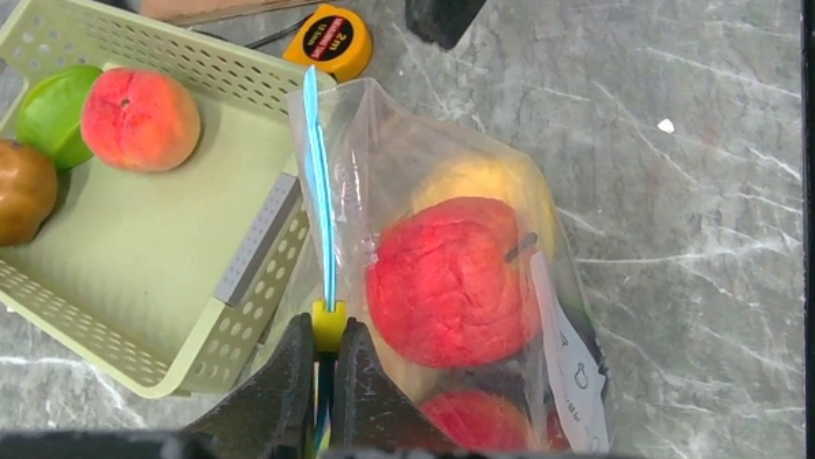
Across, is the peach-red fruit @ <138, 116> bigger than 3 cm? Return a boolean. true
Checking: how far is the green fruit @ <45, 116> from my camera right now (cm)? 45.0 cm
